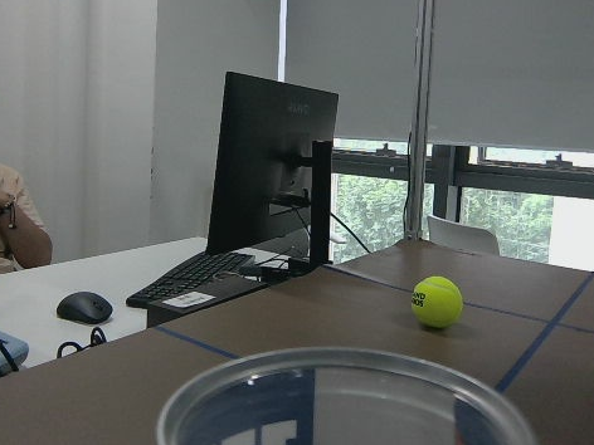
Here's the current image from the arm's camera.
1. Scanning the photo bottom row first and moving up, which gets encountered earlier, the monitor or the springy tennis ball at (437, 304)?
the springy tennis ball
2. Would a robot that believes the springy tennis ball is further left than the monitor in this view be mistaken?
yes
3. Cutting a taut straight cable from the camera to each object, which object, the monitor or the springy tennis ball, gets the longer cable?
the monitor
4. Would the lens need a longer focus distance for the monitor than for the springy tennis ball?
yes
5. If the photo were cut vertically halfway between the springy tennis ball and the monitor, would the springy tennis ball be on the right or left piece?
right
